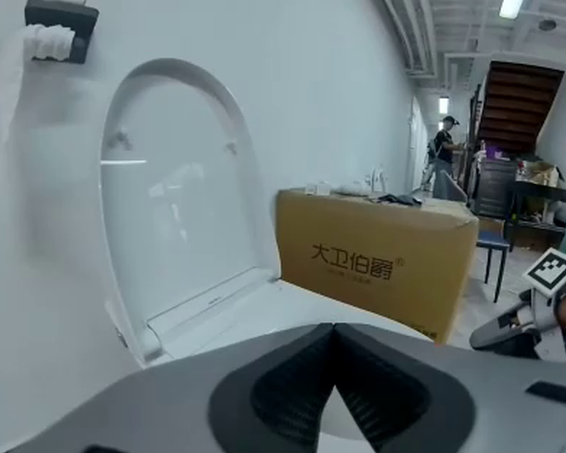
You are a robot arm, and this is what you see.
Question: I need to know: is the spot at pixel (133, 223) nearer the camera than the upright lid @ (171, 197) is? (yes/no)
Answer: yes

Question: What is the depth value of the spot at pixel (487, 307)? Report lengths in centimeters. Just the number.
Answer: 116.4

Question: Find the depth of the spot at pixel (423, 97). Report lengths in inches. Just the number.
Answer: 110.3

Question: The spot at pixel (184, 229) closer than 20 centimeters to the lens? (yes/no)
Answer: no

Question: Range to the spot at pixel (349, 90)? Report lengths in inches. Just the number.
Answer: 51.7

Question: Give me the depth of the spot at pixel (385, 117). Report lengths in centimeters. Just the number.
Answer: 196.7

